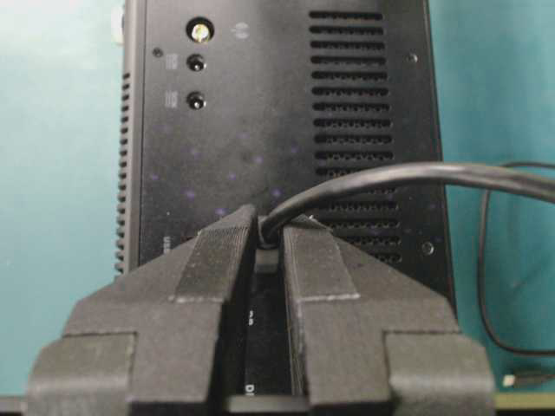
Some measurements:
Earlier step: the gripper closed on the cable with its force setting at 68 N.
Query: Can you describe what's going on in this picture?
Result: A gripper's two dark jaws are closed around the end of a black cable, holding it against the panel of a black electronic device. The panel has rows of vent slots and a few round sockets near the top. A thinner cable lies off to the right on the blue-green surface.
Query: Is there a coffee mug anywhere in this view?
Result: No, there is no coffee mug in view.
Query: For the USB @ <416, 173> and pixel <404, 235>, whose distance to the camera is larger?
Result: Pixel <404, 235>
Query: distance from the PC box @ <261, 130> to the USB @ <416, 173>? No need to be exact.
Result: 78 mm
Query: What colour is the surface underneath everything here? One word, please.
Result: Teal
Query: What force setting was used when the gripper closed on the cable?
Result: The force setting was 68 N.
